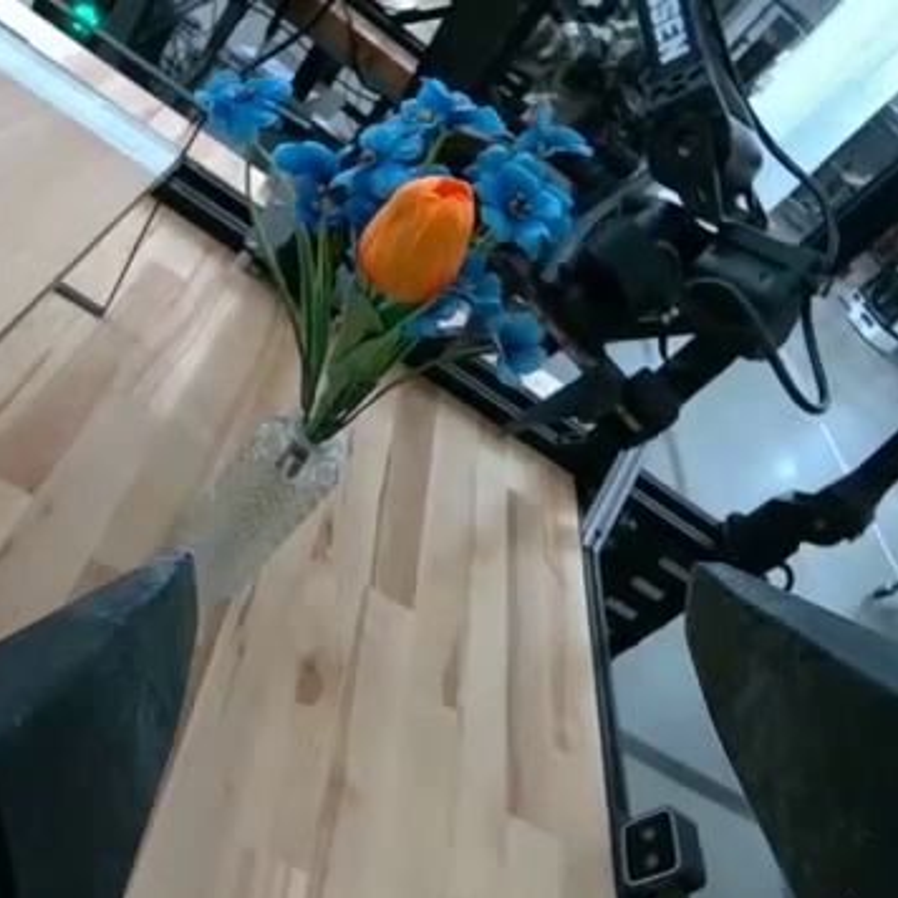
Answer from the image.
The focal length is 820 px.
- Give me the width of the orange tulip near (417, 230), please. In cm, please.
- Roughly 3.3 cm
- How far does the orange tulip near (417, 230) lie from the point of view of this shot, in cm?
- Roughly 27.1 cm
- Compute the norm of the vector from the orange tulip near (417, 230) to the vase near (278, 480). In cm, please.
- Roughly 20.7 cm
